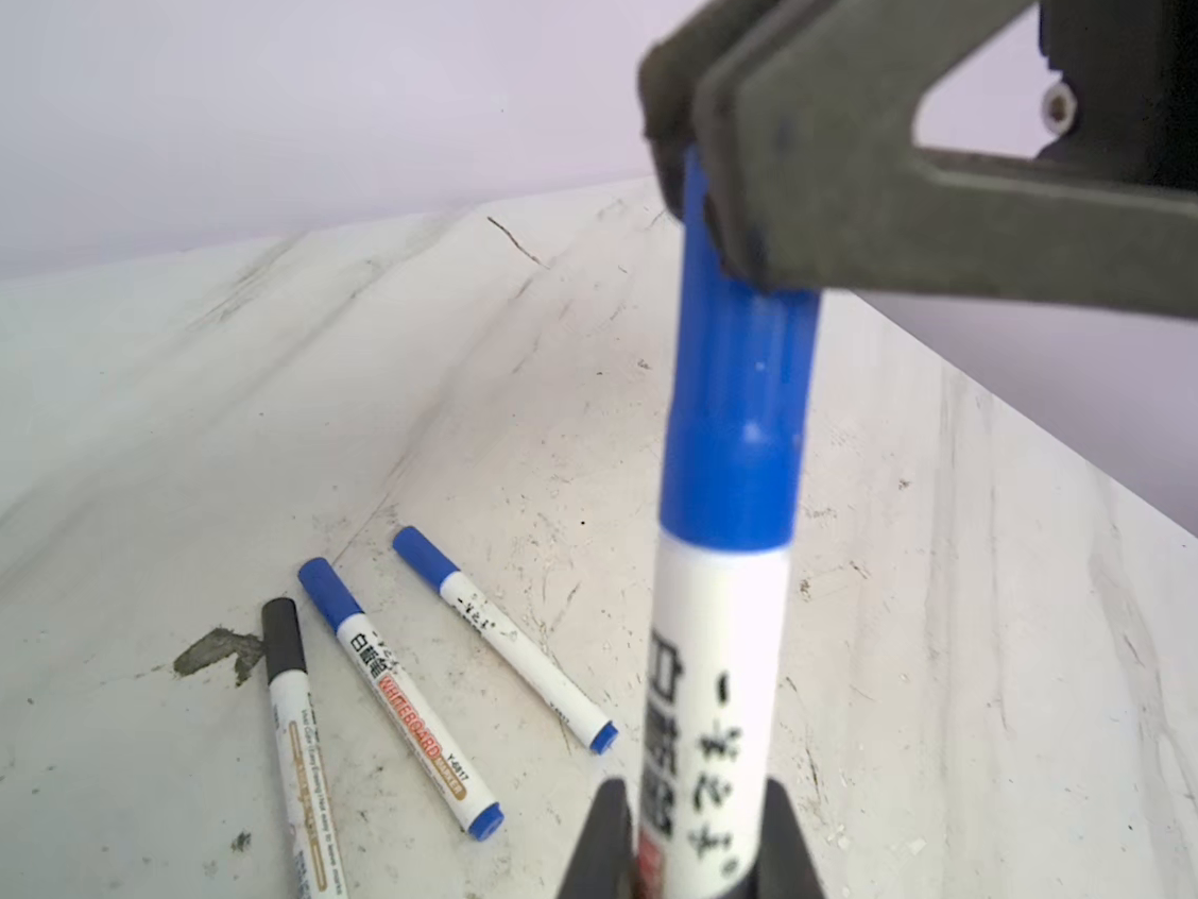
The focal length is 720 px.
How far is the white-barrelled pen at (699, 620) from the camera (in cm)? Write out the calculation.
Actual size ≈ 1.3 cm
Edge pixels: (652, 616), (783, 628)
Apparent size = √((783 − 652)² + (628 − 616)²) = 132 px
Distance from the camera = focal length × actual size / apparent size = 720 × 1.3 / 132 = 7.1 cm
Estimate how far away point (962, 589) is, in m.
0.45
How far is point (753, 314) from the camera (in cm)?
6.4
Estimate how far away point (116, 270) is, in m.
0.43
